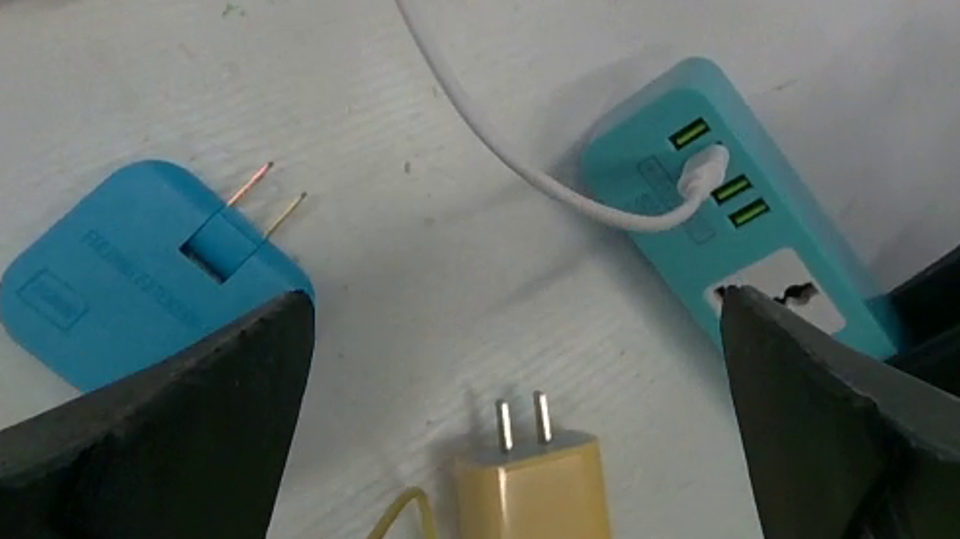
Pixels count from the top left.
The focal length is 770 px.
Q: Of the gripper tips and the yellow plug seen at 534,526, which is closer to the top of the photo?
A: the gripper tips
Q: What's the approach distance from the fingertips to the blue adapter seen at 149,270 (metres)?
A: ~0.030 metres
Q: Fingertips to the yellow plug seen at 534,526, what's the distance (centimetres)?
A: ~9.5 centimetres
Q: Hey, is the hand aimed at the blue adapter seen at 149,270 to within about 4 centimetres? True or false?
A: false
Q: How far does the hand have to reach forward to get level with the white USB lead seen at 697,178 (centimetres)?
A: ~6.7 centimetres
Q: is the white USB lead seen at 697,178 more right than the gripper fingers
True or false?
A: true
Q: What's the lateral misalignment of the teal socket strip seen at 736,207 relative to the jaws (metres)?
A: 0.061 metres to the right
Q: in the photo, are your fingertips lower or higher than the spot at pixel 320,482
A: higher
